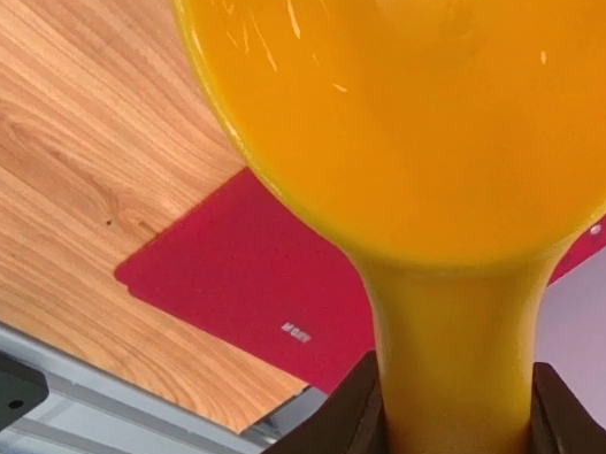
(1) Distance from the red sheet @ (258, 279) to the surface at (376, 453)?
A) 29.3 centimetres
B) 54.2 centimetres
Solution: A
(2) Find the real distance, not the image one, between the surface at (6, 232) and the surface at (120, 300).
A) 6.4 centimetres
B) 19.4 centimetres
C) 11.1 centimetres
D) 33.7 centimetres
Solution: A
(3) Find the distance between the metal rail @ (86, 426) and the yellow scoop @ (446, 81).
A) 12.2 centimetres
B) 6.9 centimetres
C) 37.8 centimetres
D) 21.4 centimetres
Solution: C
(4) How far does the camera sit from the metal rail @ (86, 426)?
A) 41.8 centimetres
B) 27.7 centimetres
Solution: A
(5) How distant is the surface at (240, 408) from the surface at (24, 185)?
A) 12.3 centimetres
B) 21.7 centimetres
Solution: B
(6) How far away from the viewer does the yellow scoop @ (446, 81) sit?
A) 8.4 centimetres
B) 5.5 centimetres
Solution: A
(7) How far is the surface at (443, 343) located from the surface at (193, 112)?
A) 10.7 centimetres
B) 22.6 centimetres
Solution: B
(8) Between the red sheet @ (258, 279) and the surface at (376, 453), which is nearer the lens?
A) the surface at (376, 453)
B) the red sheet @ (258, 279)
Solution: A
